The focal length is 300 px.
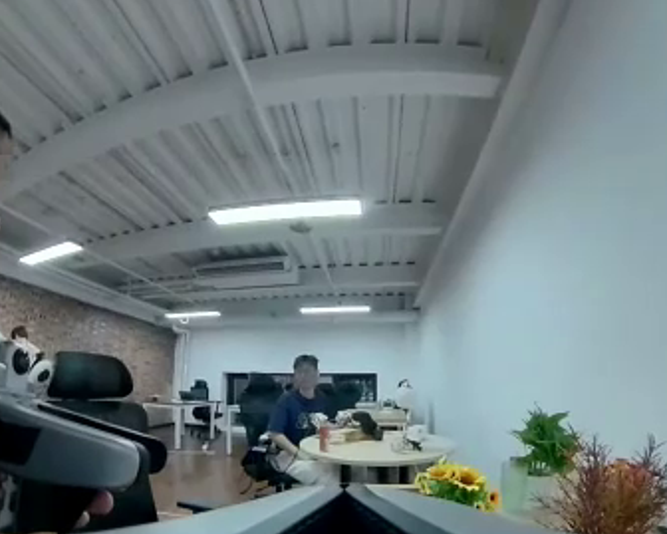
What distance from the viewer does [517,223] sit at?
173.6 cm

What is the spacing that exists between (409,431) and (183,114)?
2.541 m

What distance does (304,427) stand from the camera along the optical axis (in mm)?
2030

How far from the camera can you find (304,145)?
2685 millimetres

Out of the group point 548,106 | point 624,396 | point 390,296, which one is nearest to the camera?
point 624,396

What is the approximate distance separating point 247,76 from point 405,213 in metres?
2.226

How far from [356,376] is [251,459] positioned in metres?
2.943

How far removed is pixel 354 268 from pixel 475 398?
118.68 inches

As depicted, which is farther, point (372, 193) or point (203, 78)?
point (372, 193)

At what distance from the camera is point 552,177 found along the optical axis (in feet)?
4.282

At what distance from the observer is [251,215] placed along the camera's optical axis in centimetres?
244.9

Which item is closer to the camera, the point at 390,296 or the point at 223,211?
the point at 223,211

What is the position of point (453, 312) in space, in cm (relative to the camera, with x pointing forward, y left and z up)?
(313.5, -134.1, -47.6)

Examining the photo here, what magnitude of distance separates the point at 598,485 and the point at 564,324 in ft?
3.629

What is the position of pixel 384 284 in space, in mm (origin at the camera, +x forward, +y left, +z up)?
(4829, -826, -279)

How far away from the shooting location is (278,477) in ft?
6.227

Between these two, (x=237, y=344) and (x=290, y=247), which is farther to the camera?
(x=237, y=344)

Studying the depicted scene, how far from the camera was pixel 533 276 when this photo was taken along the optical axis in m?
1.510

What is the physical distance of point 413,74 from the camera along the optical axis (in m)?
1.649

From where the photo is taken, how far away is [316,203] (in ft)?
7.569

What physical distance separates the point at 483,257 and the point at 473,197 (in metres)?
0.564

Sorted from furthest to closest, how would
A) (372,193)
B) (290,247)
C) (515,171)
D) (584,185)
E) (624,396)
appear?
(290,247)
(372,193)
(515,171)
(584,185)
(624,396)

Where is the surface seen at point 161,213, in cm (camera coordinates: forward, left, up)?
(350.5, 211.1, 73.0)
